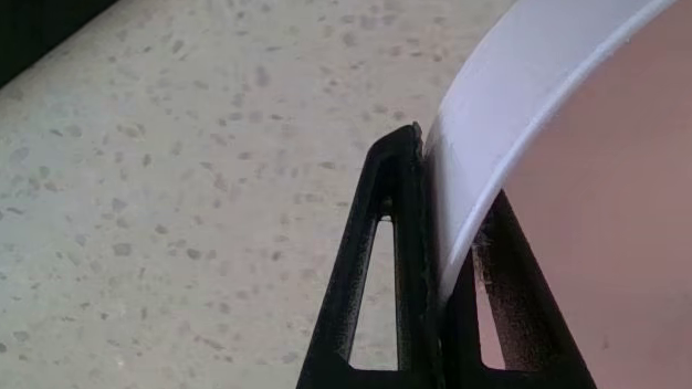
1. I want to know how far the surface at [647, 193] is from the camera. Measure in cm. Round it. Just the number.
16
2. Let me check the distance from the surface at [46, 294] to the surface at [647, 193]. Measure in cm. Round it. Just the number.
15
3. Can you estimate how far the surface at [42, 84] is from the surface at [100, 321] (cm)? Round it. Just the number.
7
4. Determine whether the surface at [42, 84] is positioned at a distance of less than 34 centimetres from the camera. Reply YES or NO.
YES
5. distance camera the surface at [417, 35]
Measure in cm. Round it. Just the number.
19
6. Identify whichever of the surface at [46, 294] and the surface at [620, 267] lies farther from the camera.
surface at [46, 294]
